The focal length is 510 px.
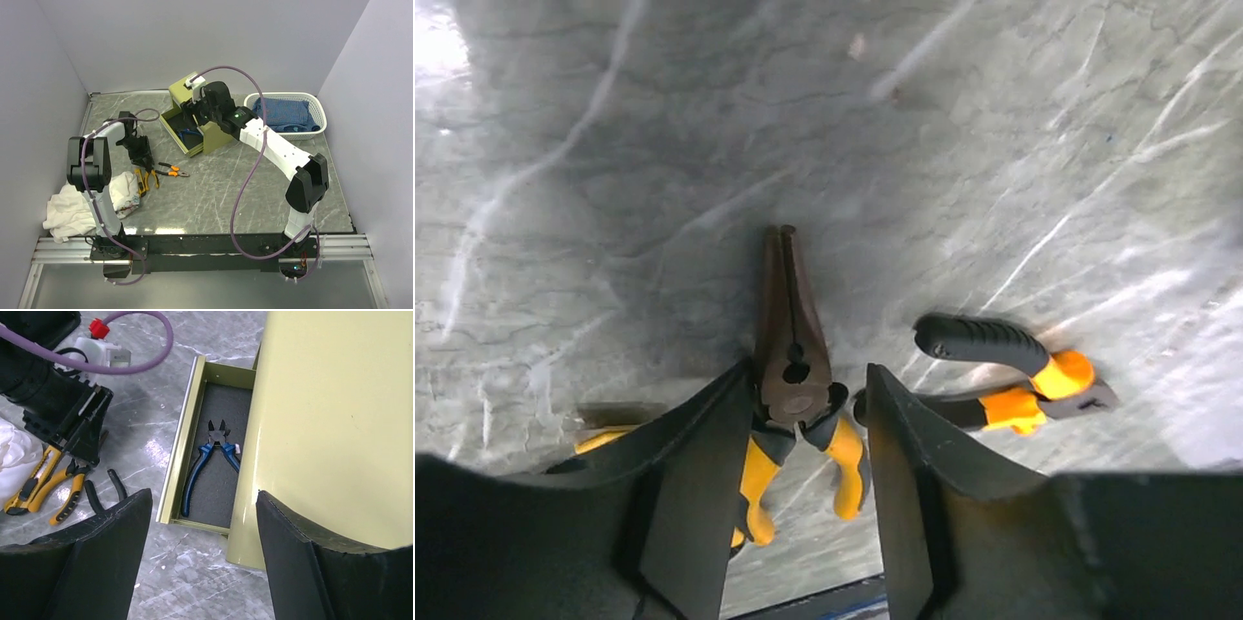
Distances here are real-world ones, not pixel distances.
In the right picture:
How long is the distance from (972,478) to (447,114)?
9.6 centimetres

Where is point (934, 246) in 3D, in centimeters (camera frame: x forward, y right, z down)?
(13.7, 2.9, -1.8)

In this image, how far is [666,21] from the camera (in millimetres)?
79

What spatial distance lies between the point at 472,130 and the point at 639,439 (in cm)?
5.8

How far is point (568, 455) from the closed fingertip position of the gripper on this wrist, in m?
0.077

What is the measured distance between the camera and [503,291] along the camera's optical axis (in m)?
0.104

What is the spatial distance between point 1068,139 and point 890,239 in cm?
5.0

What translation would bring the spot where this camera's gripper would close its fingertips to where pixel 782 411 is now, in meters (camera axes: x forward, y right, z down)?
(-0.005, -0.007, 0.010)

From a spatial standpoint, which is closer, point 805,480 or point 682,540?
point 682,540

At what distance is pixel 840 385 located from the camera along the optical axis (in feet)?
0.506

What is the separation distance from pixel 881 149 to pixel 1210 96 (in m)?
0.092

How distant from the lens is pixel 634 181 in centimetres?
9.6

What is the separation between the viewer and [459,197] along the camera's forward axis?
0.288 ft

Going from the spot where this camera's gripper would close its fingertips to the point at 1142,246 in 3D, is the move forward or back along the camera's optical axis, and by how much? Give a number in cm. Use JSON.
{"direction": "forward", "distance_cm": 2.2}

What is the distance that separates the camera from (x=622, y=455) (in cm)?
7.9

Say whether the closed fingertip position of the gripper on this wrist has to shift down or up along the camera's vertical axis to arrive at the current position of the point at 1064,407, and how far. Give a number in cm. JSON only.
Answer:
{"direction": "down", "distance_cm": 2.4}

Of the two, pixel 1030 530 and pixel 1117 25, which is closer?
pixel 1030 530

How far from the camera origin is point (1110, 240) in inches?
6.40

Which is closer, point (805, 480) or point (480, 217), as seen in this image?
point (480, 217)

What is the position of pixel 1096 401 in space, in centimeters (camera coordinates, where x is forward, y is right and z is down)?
(23.1, 12.4, 4.0)

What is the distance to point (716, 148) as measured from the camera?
97 mm

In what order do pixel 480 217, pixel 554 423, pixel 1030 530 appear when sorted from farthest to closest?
pixel 554 423
pixel 480 217
pixel 1030 530

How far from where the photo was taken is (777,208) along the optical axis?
4.40 inches

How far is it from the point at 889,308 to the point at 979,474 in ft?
0.274

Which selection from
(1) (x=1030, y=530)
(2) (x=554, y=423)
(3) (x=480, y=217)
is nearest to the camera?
(1) (x=1030, y=530)

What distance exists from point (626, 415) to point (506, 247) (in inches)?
2.59

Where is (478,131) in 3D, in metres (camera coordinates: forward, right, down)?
(0.081, -0.057, -0.030)
